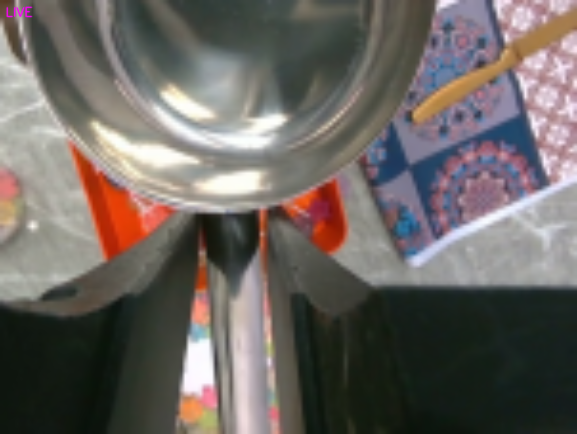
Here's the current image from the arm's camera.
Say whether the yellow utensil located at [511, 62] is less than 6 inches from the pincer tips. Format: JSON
{"result": false}
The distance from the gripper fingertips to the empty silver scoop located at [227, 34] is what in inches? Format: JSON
{"result_in": 2.3}
